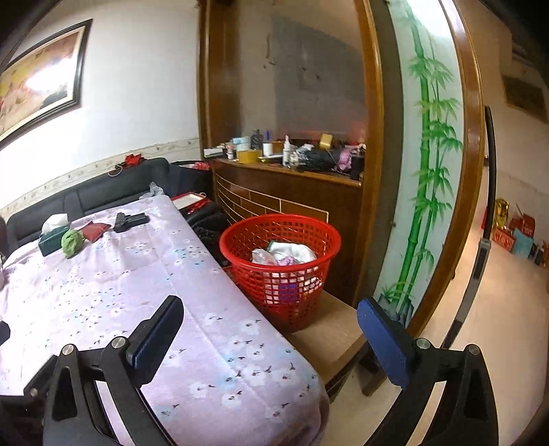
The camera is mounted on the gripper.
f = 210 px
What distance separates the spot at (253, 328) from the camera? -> Roughly 0.234 m from the viewpoint.
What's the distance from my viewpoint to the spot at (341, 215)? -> I'd estimate 0.593 m.
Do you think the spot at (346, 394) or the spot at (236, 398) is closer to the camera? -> The spot at (236, 398), by the look of it.
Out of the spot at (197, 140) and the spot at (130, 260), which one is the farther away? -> Farther: the spot at (197, 140)
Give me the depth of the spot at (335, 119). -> About 0.638 m from the camera.
